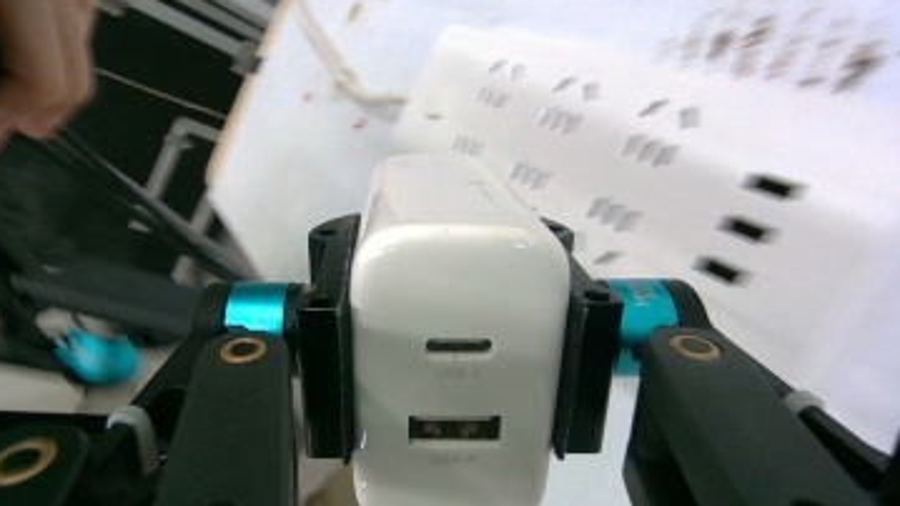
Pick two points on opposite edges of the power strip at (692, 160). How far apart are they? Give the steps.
Physical span ~ 19.2 cm
Edges: (473, 28), (894, 282)
Span in pixels = sqrt((894 - 473)**2 + (282 - 28)**2) = 492 px
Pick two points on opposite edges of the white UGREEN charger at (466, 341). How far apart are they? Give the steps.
Physical span ~ 3.0 cm
Edges: (354, 341), (562, 341)
Span in pixels = 562 - 354 = 208 px
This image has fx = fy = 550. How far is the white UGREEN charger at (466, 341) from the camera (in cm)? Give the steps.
Depth = focal length * physical span / span in pixels = 550 * 3.0 / 208 = 7.9 cm
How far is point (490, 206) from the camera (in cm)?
8.1
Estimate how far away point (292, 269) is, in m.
0.399
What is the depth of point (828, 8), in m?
0.182
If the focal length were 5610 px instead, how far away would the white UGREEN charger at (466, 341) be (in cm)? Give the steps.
Depth = focal length * physical span / span in pixels = 5610 * 3.0 / 208 = 80.9 cm
